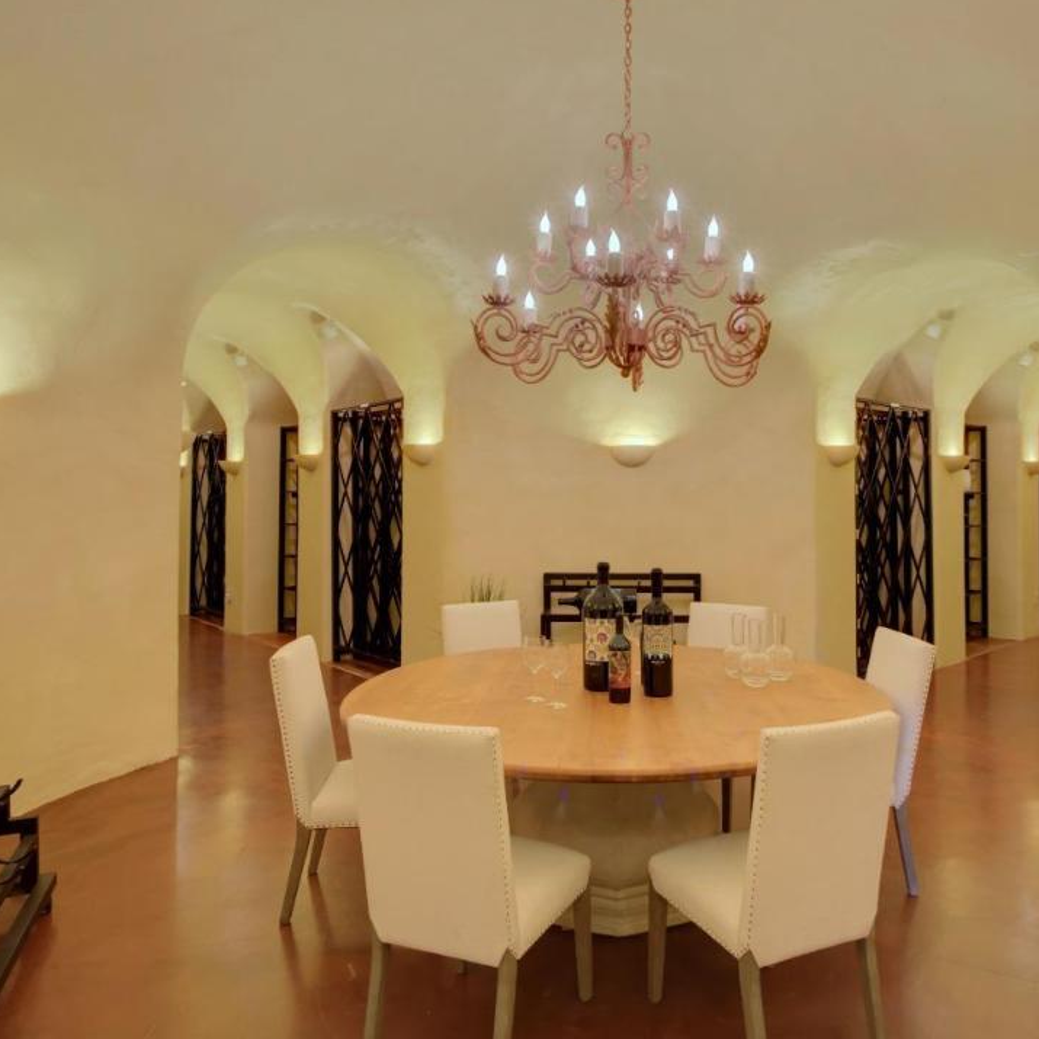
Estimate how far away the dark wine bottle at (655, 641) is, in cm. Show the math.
Opposite edges: (657, 569), (657, 698)
True size: about 38.3 cm
Apparent size = 698 - 569 = 129 px
Focal length: about 860 px
Distance = focal length * true size / apparent size = 860 * 38.3 / 129 = 255.3 cm
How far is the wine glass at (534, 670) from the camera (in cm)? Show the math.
Opposite edges: (536, 644), (535, 702)
True size: about 19.6 cm
Apparent size = sqrt((536 - 535)^2 + (702 - 644)^2) = 58 px
Distance = focal length * true size / apparent size = 860 * 19.6 / 58 = 290.6 cm
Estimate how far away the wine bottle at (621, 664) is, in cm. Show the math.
Opposite edges: (619, 613), (619, 704)
True size: about 25.7 cm
Apparent size = 704 - 613 = 91 px
Distance = focal length * true size / apparent size = 860 * 25.7 / 91 = 242.9 cm
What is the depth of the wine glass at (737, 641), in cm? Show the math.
Opposite edges: (740, 610), (735, 678)
True size: about 22.5 cm
Apparent size = sqrt((740 - 735)^2 + (678 - 610)^2) = 68 px
Distance = focal length * true size / apparent size = 860 * 22.5 / 68 = 284.6 cm
